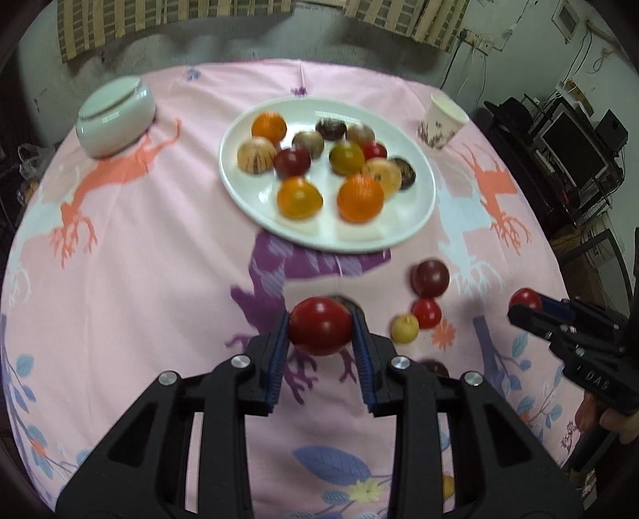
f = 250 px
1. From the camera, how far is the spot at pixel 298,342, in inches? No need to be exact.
I'd say 4 inches.
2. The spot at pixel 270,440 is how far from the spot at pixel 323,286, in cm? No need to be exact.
Estimated: 14 centimeters.
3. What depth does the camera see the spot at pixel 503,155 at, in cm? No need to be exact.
Estimated at 90 centimeters.
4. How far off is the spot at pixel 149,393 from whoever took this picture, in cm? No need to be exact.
Somewhere near 5 centimeters.
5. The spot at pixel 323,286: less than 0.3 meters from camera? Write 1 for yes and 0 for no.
1
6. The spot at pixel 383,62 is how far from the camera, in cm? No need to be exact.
The spot at pixel 383,62 sits about 80 centimeters away.
